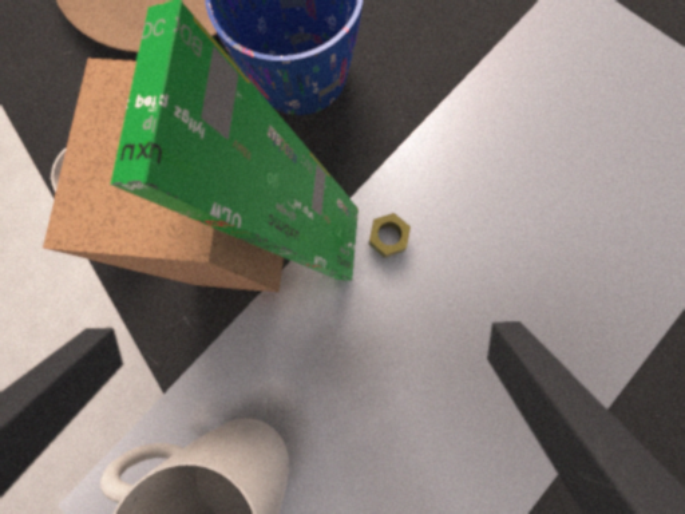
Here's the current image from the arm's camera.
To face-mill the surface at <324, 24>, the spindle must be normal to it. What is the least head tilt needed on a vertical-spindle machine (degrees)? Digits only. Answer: 79
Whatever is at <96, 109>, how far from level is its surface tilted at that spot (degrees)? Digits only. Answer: 0
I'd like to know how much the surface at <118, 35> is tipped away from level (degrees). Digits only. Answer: 18
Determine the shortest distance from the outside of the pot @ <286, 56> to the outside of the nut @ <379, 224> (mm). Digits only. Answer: 116
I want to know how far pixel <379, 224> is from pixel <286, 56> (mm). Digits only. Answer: 142
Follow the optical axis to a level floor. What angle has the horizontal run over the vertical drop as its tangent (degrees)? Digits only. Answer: 10
